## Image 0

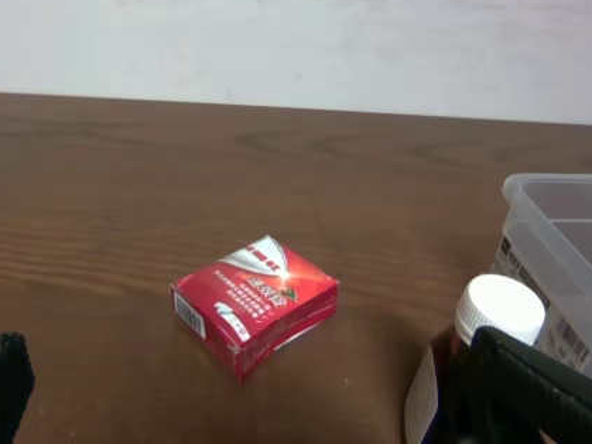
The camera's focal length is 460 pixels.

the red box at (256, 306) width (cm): 8.6
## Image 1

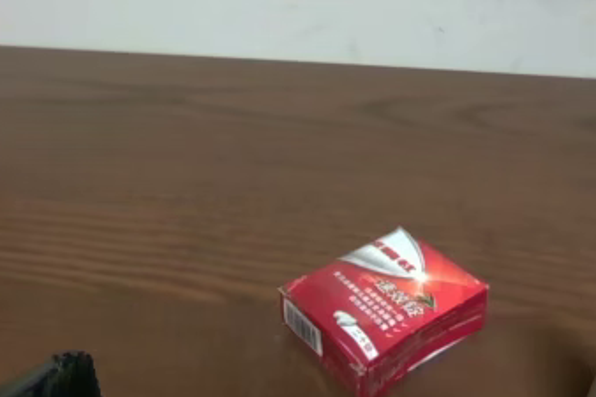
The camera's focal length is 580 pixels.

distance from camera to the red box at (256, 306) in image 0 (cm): 27.5
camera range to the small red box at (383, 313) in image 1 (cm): 27.8
